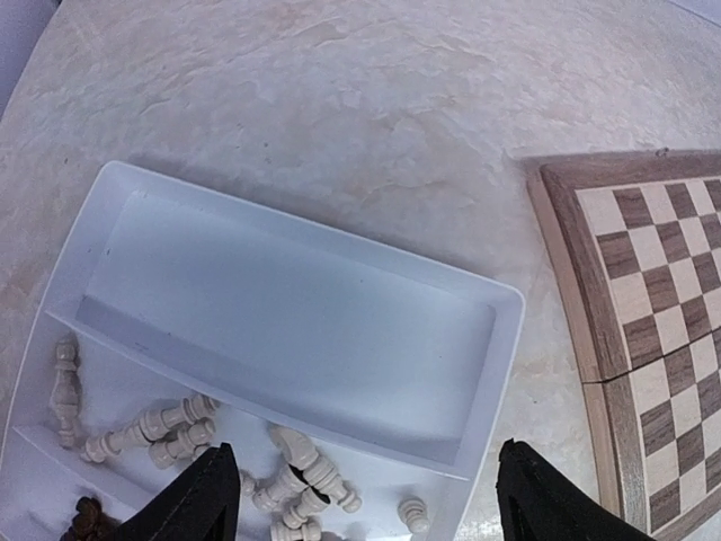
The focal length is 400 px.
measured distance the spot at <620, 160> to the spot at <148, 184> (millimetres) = 331
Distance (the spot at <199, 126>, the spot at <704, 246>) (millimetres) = 397
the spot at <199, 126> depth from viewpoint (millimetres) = 261
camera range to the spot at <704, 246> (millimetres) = 230
